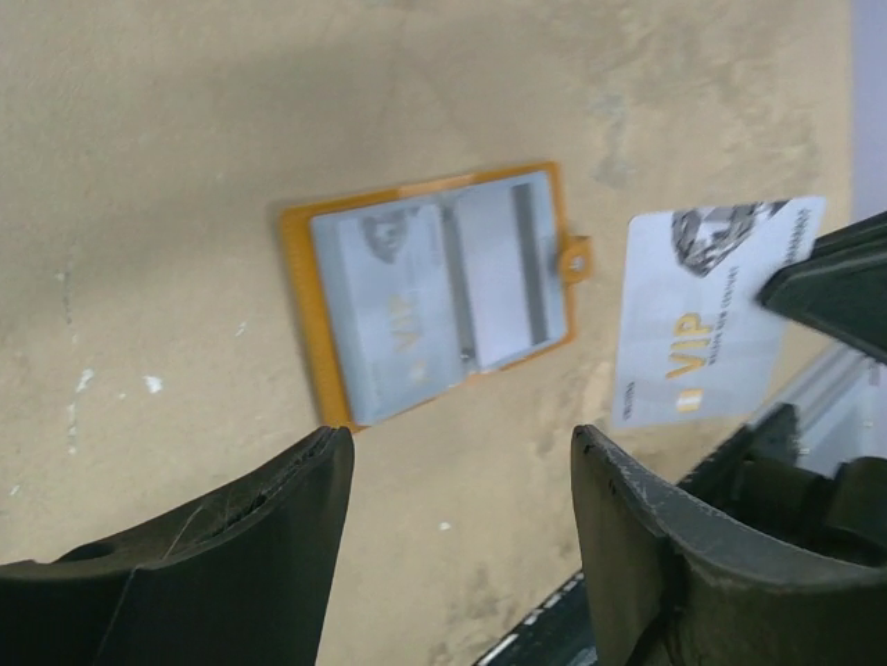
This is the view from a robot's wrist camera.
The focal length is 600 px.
Does the card holder @ x=440, y=264 measure less than 200 millimeters from side to side?
Yes.
